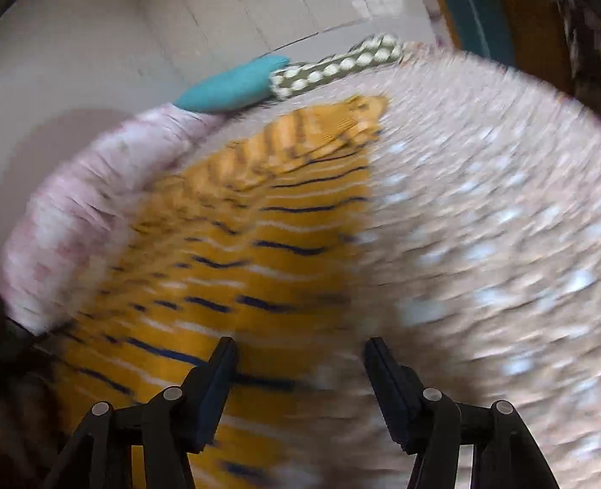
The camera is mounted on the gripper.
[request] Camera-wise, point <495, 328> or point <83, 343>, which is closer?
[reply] point <495, 328>
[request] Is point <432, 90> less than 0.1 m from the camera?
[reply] no
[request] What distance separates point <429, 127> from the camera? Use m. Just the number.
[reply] 0.239
